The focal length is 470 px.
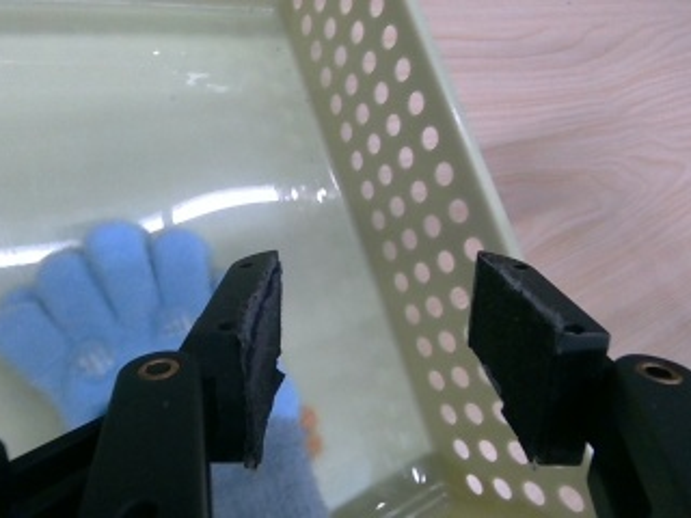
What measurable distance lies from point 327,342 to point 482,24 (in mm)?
256

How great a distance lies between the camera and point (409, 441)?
0.699 feet

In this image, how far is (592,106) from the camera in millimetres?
355

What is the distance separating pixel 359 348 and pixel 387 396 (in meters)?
0.025

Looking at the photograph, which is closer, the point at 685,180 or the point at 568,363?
the point at 568,363

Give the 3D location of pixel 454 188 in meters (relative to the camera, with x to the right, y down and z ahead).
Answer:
(0.040, -0.026, 0.173)

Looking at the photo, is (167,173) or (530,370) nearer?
(530,370)

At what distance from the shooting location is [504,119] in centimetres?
30.9

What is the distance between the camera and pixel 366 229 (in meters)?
0.224

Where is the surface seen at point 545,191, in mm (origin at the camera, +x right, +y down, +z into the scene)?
(129, -44, 306)

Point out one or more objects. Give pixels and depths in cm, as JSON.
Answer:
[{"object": "glove", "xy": [111, 296], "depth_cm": 16.4}, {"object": "basket wall", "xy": [398, 216], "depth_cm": 20.2}]

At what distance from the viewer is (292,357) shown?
204 mm

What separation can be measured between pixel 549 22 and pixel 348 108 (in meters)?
0.246

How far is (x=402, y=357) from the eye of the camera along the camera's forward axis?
0.724ft

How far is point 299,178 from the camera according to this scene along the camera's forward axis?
0.754 ft

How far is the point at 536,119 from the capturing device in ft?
1.059

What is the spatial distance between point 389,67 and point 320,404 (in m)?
0.144

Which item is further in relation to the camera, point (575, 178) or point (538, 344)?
point (575, 178)
